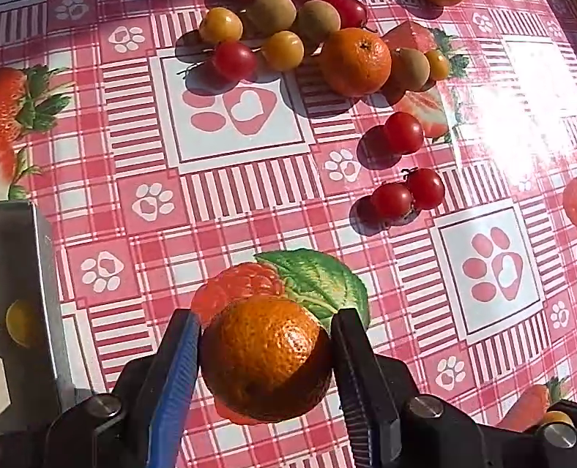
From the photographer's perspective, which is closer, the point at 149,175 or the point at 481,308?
the point at 149,175

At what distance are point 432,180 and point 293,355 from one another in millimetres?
148

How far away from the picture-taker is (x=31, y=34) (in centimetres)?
20.4

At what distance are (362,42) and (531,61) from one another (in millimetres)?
180

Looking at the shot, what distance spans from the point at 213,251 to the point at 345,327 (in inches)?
4.30

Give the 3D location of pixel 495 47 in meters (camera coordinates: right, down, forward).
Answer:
(0.158, -0.137, 0.294)

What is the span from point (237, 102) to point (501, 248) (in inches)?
6.92

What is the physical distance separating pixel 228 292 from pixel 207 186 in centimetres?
5.2

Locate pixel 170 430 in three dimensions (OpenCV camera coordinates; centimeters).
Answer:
(-2.3, 4.0, 8.3)

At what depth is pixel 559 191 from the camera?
0.280m

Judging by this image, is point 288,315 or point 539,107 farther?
point 539,107

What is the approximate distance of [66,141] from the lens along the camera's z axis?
199 millimetres

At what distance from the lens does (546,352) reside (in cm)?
24.8

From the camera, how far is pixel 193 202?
0.211 m

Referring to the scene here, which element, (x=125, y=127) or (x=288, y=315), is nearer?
(x=288, y=315)

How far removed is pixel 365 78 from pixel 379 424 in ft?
0.611

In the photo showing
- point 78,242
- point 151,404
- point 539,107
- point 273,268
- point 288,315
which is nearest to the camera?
point 151,404

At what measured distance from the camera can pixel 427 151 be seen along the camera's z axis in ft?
0.828

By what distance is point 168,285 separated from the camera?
0.200m

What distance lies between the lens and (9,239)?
0.589ft

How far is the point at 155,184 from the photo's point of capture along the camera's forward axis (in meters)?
0.208

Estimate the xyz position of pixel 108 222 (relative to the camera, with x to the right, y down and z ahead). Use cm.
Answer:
(-8.3, -0.5, 19.8)

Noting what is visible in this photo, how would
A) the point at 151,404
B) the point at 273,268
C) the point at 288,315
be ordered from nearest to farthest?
1. the point at 151,404
2. the point at 288,315
3. the point at 273,268
